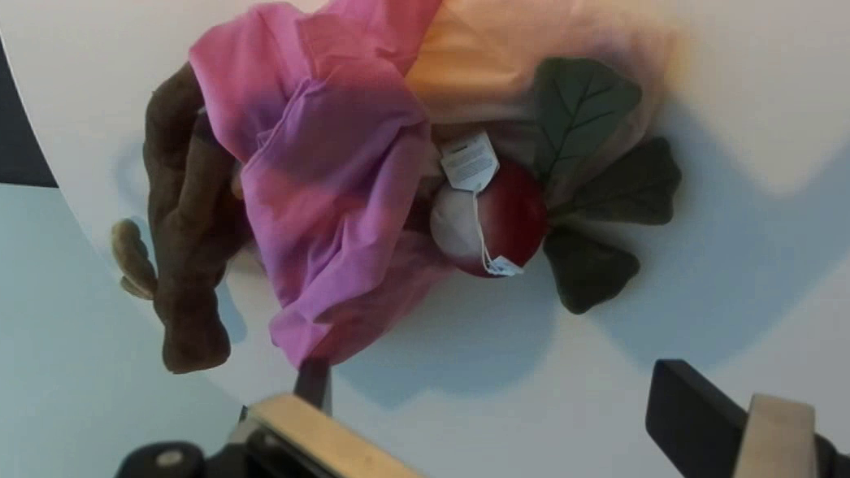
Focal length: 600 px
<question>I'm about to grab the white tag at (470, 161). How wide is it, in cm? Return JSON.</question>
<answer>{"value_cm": 3.4}</answer>
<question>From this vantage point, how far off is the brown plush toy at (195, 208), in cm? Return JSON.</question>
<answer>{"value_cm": 37.6}</answer>
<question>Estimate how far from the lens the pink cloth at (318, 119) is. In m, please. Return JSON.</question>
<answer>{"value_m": 0.317}</answer>
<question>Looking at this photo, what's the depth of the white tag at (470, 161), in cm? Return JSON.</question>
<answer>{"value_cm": 39.2}</answer>
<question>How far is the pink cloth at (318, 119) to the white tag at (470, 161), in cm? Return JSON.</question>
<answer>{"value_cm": 11.9}</answer>
